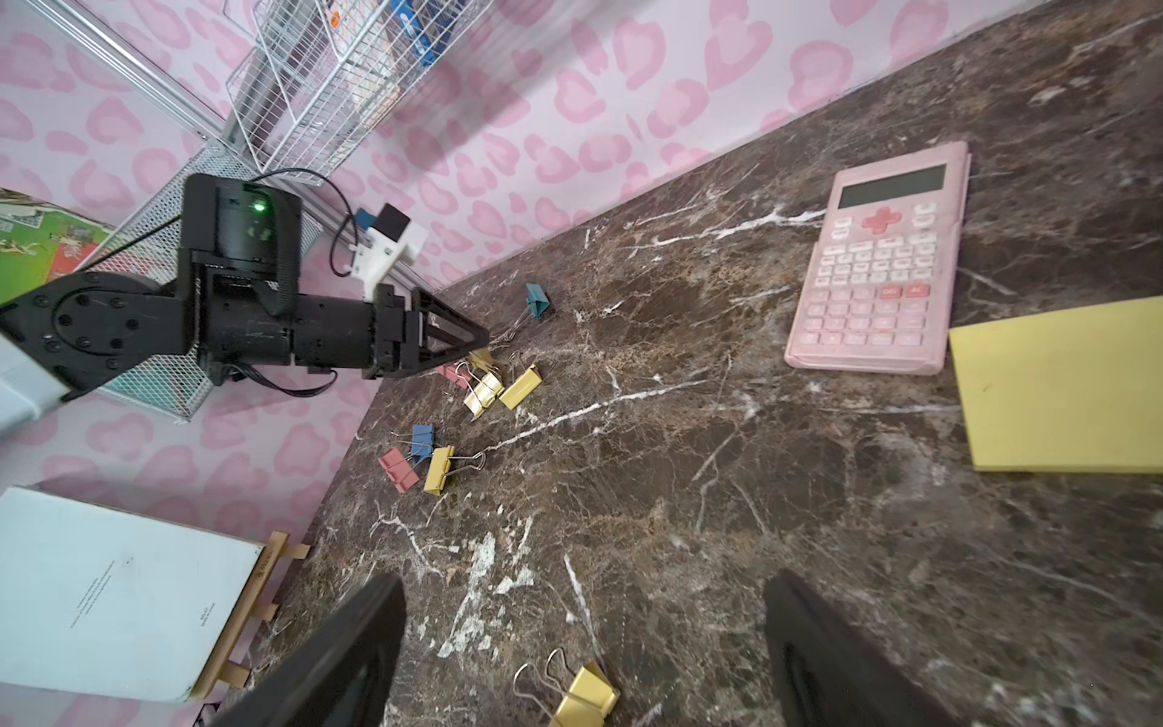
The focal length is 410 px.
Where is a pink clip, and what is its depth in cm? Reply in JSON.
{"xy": [397, 468], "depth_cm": 51.6}
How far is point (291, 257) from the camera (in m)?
0.305
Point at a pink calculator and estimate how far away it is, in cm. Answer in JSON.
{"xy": [878, 286], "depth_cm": 25.9}
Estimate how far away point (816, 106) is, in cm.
42.3
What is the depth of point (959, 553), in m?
0.191
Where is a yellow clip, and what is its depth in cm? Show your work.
Pixel: (527, 382)
Edges: (504, 404), (537, 372)
Span in pixels = sqrt((537 - 504)^2 + (404 - 372)^2) = 46 px
True span ≈ 5.4 cm
Distance = focal length * true span / span in pixels = 410 * 5.4 / 46 = 48.1 cm
